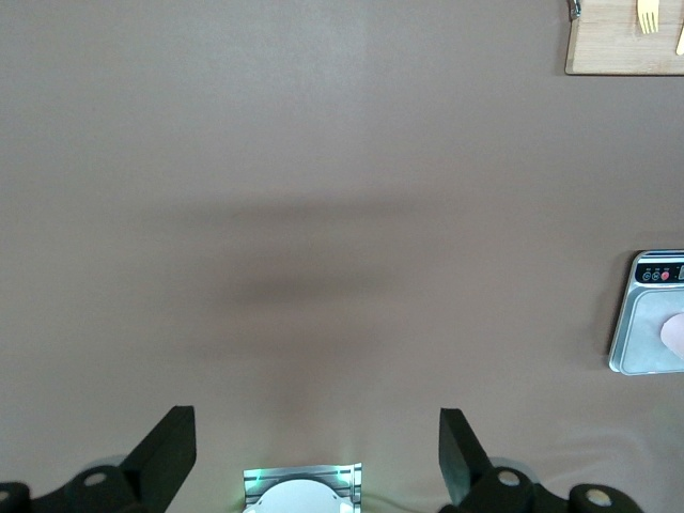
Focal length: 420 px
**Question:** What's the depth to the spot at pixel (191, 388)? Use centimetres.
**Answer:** 60.5cm

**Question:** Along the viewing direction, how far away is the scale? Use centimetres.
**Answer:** 62.9cm

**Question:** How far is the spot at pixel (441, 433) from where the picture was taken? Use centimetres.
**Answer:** 14.3cm

